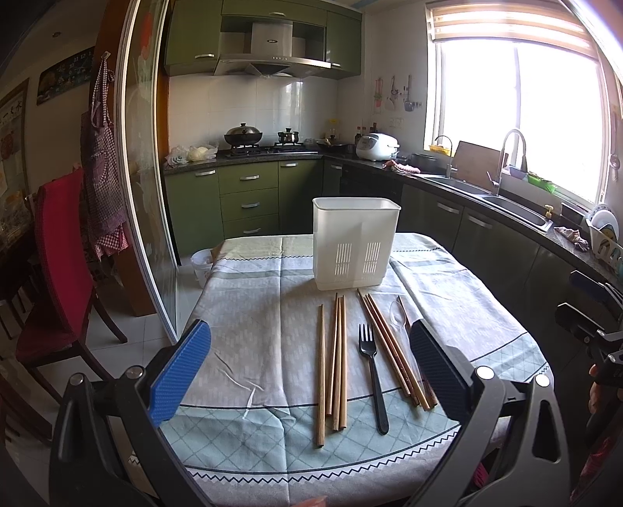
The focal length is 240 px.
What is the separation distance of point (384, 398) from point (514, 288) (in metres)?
0.88

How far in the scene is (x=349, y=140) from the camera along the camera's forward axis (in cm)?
217.5

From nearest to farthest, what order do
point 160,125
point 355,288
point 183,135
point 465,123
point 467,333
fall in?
point 467,333 < point 355,288 < point 465,123 < point 160,125 < point 183,135

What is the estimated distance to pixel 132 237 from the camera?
70.2 centimetres

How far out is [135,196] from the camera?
76.7 cm

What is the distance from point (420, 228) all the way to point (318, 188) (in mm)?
1059

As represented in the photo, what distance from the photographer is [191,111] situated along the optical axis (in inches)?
65.19

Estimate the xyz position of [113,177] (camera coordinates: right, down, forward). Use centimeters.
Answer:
(-87.8, -35.1, 76.2)

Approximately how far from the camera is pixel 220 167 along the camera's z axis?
154.8 cm

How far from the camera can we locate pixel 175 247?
1.64 meters

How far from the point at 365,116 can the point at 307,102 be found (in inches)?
24.28

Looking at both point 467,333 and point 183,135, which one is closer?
point 467,333

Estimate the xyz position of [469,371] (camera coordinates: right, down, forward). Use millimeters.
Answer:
(57, 41, 64)

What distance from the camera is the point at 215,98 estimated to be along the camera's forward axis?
5.551 feet

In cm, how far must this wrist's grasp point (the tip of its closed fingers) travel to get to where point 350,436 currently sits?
18.2

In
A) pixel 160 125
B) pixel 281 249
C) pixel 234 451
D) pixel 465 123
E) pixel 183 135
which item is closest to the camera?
pixel 234 451

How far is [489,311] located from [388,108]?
6.462 ft

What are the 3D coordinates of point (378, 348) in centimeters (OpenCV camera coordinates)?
(9.9, 13.3, 31.7)

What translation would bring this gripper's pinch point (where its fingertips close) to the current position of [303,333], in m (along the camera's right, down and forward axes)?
(-0.009, 0.080, 0.211)

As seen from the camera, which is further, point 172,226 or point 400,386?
point 172,226

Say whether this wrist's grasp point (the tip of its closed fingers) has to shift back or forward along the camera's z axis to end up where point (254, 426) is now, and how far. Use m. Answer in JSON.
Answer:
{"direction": "forward", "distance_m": 0.078}

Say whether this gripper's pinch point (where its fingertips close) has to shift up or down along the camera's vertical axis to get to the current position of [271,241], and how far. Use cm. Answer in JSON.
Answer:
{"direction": "up", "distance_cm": 6.9}

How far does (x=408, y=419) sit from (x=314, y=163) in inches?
74.37

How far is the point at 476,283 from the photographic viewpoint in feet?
1.47

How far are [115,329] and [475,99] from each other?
272.1 centimetres

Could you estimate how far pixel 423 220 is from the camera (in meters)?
1.13

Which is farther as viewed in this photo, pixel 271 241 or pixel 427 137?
pixel 427 137
